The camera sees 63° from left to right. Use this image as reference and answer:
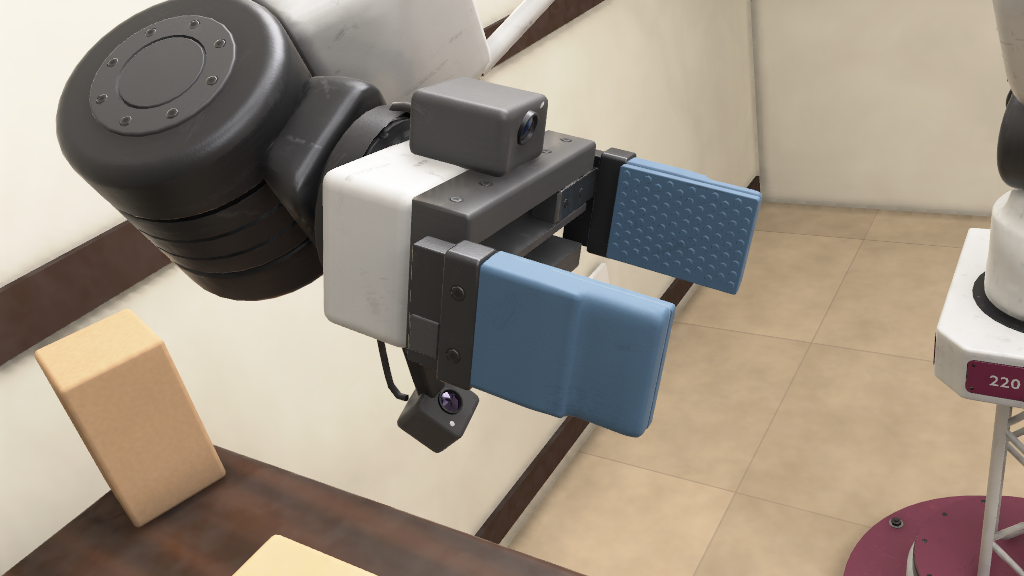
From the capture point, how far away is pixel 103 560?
2.406 ft

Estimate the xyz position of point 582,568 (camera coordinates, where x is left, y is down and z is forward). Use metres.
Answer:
(-0.148, 0.588, 1.757)

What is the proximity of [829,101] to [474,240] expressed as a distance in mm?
2768

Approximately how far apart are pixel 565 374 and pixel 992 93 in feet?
8.91

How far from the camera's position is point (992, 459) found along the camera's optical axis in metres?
1.24

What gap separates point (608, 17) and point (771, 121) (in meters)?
1.15

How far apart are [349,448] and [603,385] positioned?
1.23m

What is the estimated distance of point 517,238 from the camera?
0.28 m

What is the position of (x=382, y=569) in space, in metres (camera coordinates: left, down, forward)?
(0.102, 0.222, 0.661)

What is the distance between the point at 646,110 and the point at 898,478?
1.06 m

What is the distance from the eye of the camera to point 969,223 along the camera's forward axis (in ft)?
8.67

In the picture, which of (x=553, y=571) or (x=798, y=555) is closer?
(x=553, y=571)

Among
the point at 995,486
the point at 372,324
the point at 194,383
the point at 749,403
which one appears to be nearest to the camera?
the point at 372,324

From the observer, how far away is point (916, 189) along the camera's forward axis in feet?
8.96

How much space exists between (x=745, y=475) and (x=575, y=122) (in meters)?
0.88

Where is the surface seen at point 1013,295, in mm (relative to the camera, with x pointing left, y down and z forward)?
(-637, 10, 1065)

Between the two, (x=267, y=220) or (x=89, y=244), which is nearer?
(x=267, y=220)

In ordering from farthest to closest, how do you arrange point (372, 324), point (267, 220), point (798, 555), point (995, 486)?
point (798, 555) > point (995, 486) > point (267, 220) > point (372, 324)

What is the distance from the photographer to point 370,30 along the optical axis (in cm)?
32.0

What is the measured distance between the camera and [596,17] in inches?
74.47

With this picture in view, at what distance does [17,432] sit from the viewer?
93.3 centimetres

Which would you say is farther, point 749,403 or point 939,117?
point 939,117

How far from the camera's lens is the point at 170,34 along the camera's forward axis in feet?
1.00
